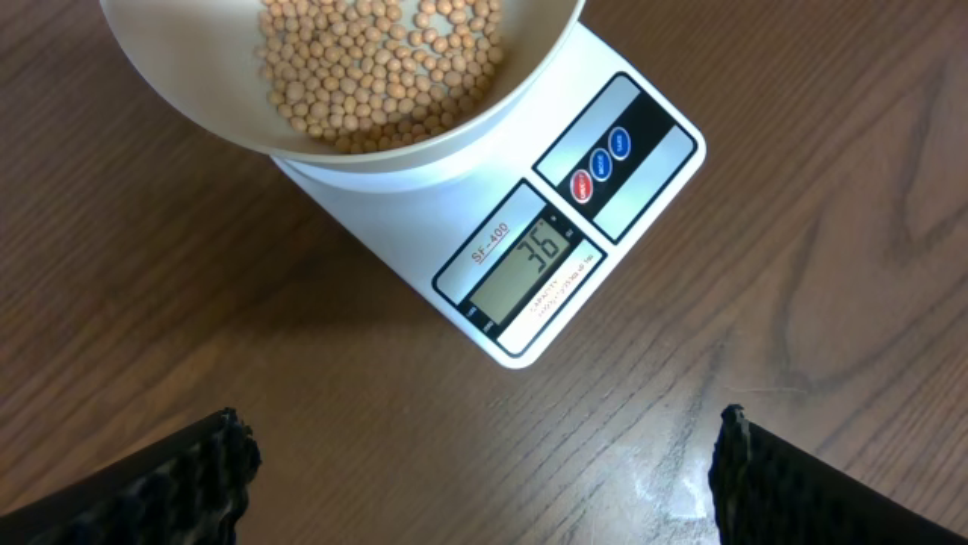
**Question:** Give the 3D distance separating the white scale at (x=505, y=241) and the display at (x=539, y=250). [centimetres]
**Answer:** I'd say 1.7 centimetres.

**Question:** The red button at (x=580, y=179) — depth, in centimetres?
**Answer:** Around 24.1 centimetres.

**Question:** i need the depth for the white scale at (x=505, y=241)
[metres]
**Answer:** It's roughly 0.237 metres from the lens.

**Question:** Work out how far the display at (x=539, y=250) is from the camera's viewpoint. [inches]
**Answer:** That's 9.4 inches.

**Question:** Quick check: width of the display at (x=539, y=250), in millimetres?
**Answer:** I'd say 19 millimetres.

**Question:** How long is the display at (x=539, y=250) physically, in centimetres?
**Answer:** Around 5.2 centimetres, longest side.

